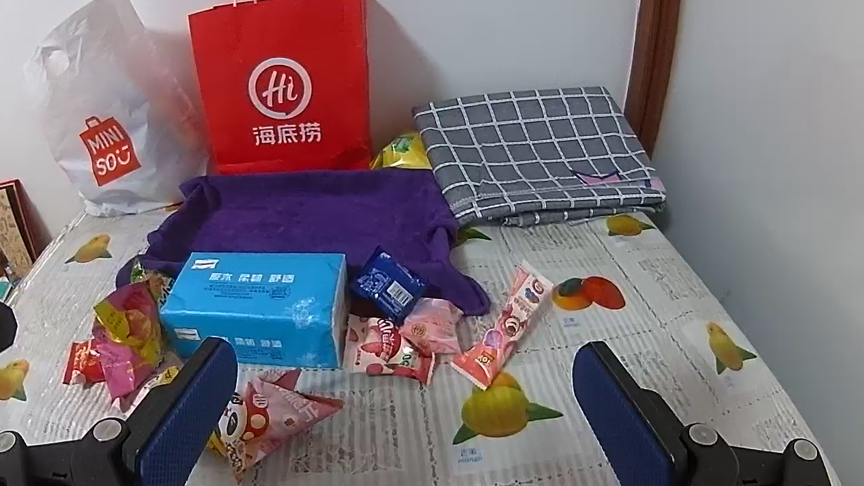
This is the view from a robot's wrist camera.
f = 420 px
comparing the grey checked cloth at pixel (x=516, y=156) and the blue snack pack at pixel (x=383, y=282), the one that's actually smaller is the blue snack pack.
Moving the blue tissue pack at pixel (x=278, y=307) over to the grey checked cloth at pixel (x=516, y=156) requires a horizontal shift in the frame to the right.
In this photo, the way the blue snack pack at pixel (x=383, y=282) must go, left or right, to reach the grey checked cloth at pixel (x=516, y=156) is right.
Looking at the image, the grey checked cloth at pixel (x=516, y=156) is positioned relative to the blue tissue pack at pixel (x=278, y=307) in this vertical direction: up.
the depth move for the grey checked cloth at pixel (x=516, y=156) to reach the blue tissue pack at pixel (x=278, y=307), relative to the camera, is closer
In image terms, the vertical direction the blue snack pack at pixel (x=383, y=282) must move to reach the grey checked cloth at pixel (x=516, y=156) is up.
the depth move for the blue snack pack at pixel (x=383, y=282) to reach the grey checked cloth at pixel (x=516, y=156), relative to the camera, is farther
